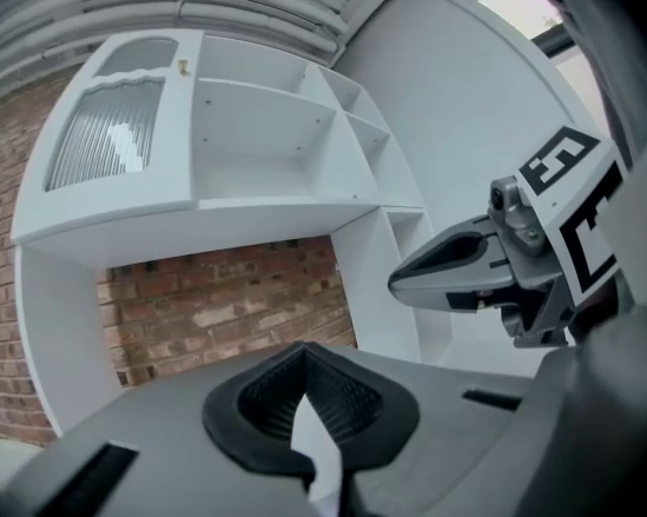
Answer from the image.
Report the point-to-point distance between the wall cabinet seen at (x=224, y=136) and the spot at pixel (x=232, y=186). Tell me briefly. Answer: Somewhere around 6 in.
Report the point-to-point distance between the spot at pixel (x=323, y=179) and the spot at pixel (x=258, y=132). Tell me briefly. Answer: Somewhere around 10 in.
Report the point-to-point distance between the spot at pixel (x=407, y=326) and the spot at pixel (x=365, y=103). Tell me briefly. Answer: Somewhere around 36 in.
